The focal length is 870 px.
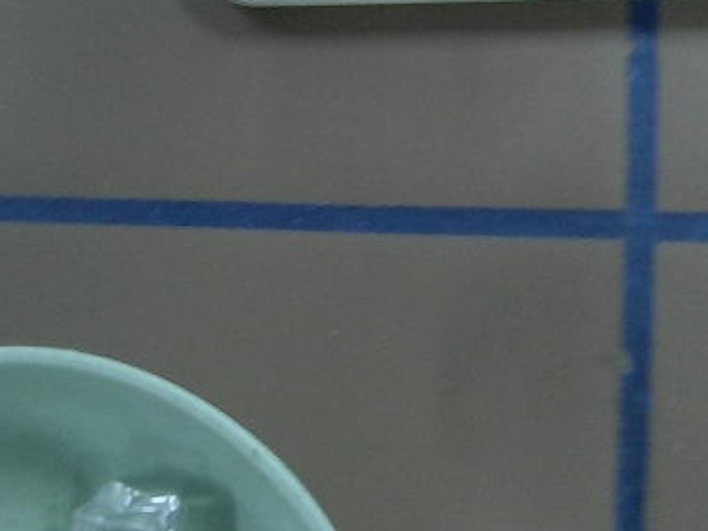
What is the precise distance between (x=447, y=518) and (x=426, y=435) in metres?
0.027

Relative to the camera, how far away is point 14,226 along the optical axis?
1.056 feet

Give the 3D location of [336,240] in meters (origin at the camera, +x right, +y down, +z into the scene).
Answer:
(-0.006, -0.009, 0.303)

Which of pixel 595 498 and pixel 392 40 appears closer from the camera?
pixel 595 498

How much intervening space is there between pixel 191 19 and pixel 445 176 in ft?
0.370

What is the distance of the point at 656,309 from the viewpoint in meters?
0.284

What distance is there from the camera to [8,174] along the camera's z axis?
0.325 m

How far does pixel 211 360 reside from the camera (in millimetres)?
303

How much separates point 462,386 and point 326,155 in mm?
93

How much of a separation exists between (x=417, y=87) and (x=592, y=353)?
0.108 metres

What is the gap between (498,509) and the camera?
0.928 feet

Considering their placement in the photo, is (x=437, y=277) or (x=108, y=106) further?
(x=108, y=106)

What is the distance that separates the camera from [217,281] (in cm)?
30.7

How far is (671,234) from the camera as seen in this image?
0.940 feet

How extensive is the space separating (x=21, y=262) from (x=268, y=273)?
0.095m

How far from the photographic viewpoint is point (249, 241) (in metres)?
0.307

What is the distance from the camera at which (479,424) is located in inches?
11.31

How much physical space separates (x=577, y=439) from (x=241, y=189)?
0.142 meters

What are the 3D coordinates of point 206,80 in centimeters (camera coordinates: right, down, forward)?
(-5.4, -6.8, 31.8)

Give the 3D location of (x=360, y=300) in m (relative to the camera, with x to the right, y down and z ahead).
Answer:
(0.002, 0.012, 0.299)

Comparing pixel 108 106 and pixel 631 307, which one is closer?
pixel 631 307
